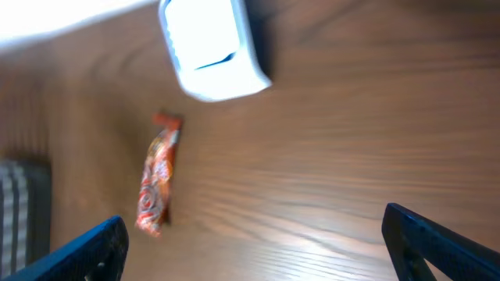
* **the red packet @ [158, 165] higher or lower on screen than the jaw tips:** higher
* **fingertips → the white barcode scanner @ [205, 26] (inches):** 8.8
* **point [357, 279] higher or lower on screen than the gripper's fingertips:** lower
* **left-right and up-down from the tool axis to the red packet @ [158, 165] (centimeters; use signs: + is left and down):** (12.9, 11.3)
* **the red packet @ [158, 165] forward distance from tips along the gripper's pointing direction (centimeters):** 24.2
